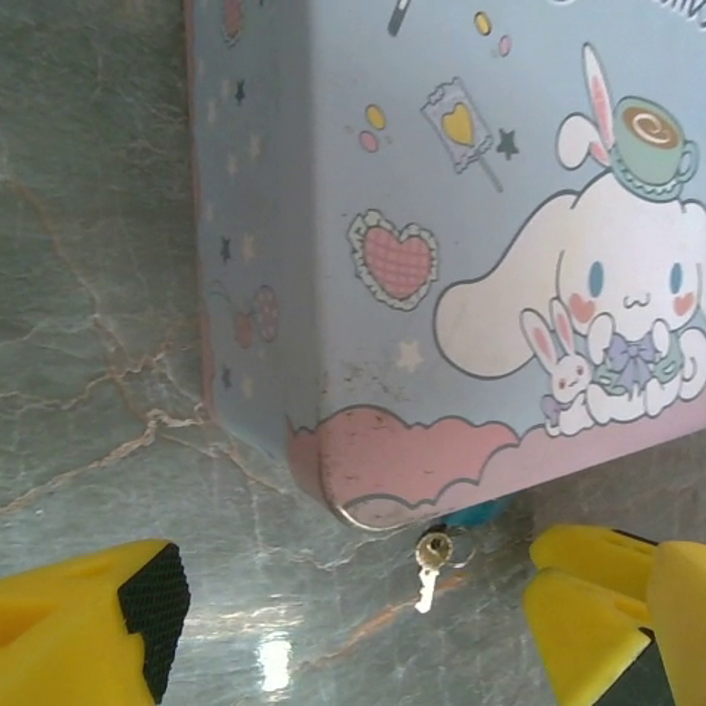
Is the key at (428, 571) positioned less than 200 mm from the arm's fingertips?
yes
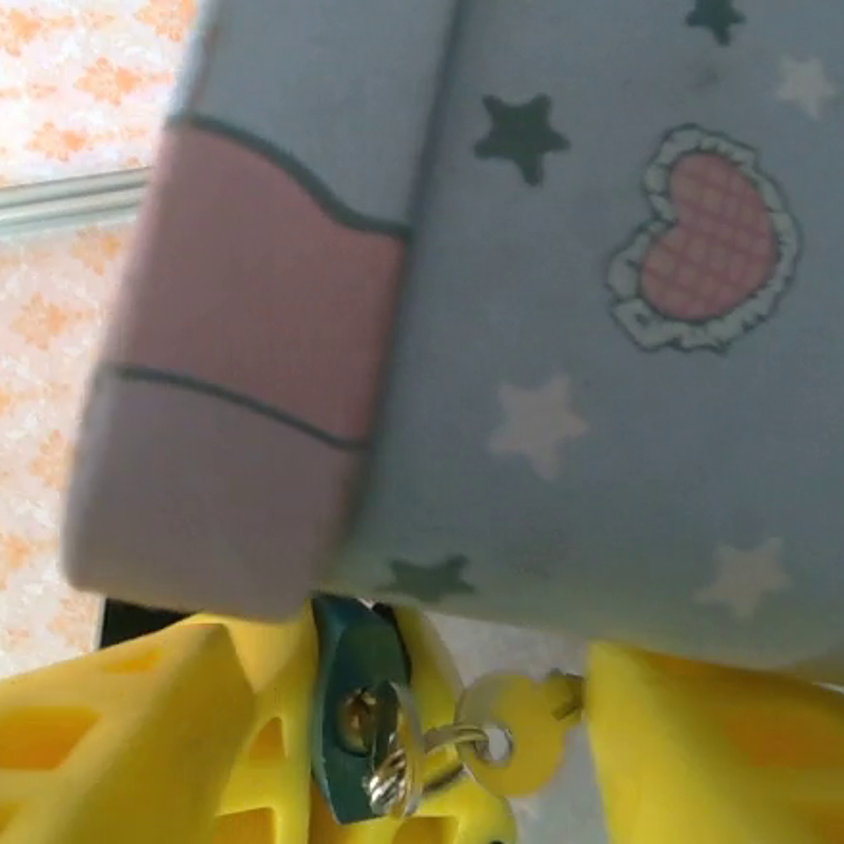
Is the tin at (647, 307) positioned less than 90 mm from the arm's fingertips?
yes
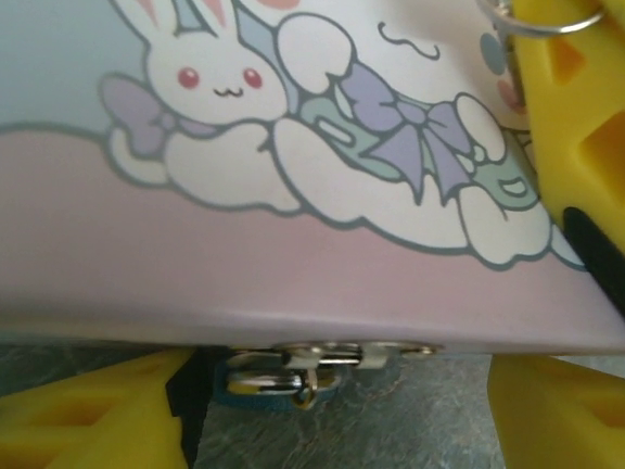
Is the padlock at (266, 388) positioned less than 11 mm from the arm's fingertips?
no
